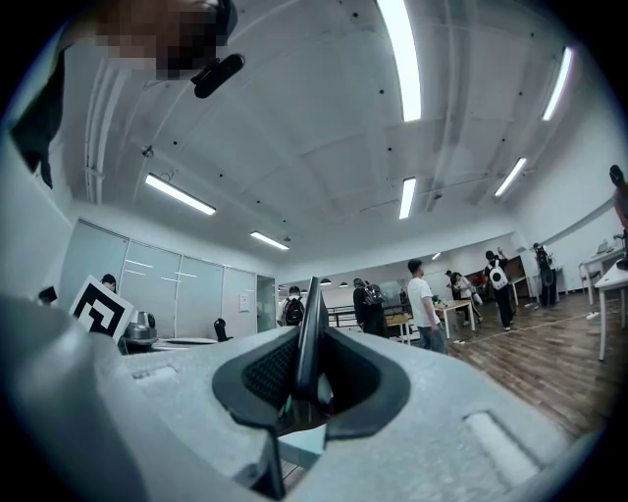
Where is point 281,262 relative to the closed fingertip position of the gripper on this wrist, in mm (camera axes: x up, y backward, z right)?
(-315, -5030, -1207)

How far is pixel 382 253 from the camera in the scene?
12.690ft

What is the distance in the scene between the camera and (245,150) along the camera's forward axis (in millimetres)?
1990

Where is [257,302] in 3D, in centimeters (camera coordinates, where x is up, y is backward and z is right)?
(-156.0, -425.0, -178.1)

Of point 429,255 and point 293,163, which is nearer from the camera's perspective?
point 293,163

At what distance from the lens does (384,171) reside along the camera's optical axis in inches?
100.80

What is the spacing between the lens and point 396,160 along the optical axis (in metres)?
2.292

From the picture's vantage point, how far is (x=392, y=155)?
2.205 meters

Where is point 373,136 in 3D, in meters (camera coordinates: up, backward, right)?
(1.836, -1.912, 0.921)

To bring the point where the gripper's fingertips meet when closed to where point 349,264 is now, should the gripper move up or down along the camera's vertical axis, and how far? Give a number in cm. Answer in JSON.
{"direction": "down", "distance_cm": 30.2}

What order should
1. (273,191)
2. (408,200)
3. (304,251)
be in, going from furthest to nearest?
(304,251) → (273,191) → (408,200)

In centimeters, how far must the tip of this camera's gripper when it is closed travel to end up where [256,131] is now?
259.7

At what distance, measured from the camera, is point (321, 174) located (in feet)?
8.694

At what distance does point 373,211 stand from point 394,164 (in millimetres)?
1552

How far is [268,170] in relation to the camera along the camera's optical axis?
2435 mm

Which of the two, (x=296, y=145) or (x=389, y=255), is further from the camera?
(x=389, y=255)

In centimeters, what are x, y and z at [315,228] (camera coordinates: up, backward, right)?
(72.7, -461.4, 0.1)

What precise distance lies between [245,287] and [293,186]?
2813mm

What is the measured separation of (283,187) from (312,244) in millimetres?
2290

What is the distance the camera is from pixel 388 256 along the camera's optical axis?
3.780 m

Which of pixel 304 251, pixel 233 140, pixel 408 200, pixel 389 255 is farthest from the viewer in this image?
pixel 304 251

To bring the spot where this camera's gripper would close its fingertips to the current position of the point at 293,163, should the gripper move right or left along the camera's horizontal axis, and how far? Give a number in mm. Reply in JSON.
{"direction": "left", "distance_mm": 374}

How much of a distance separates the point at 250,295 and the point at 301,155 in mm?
3547

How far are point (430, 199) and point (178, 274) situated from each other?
5934mm

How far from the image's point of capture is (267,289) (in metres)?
4.546

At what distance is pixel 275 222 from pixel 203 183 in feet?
6.372

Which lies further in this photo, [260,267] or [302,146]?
[260,267]
